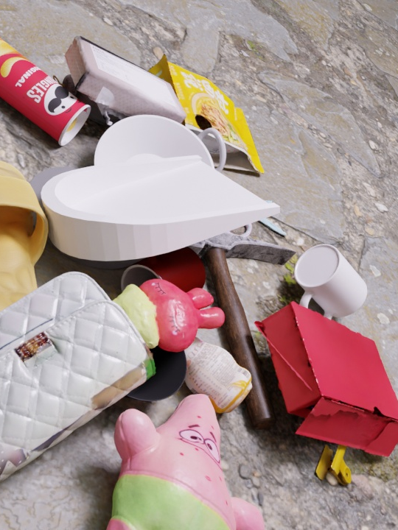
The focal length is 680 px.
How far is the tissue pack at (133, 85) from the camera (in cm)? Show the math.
Opposite edges: (64, 55), (186, 117)
True size ~ 20.1 cm
Apparent size = sqrt((186 - 64)**2 + (117 - 55)**2) = 137 px
Depth = focal length * true size / apparent size = 680 * 20.1 / 137 = 99.8 cm
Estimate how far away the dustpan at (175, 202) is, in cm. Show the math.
Opposite edges: (49, 237), (280, 208)
True size ~ 28.6 cm
Apparent size = sqrt((280 - 49)**2 + (237 - 208)**2) = 233 px
Depth = focal length * true size / apparent size = 680 * 28.6 / 233 = 83.5 cm
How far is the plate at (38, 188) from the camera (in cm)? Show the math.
Opposite edges: (44, 169), (111, 269)
True size ~ 16.1 cm
Apparent size = sqrt((111 - 44)**2 + (269 - 169)**2) = 120 px
Depth = focal length * true size / apparent size = 680 * 16.1 / 120 = 91.2 cm
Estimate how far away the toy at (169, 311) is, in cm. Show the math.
Opposite edges: (132, 285), (181, 352)
True size ~ 9.3 cm
Apparent size = sqrt((181 - 132)**2 + (352 - 285)**2) = 83 px
Depth = focal length * true size / apparent size = 680 * 9.3 / 83 = 76.2 cm
